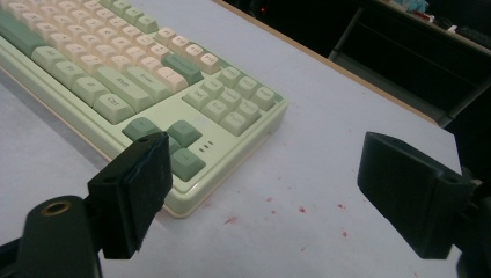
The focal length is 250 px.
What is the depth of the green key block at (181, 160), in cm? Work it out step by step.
True size ~ 1.8 cm
Opposite edges: (174, 153), (195, 173)
Size in pixels = sqrt((195 - 174)**2 + (173 - 153)**2) = 29 px
Depth = focal length * true size / size in pixels = 250 * 1.8 / 29 = 15.5 cm
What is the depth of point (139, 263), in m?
0.13
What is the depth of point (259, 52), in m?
0.39
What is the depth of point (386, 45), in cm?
145.3
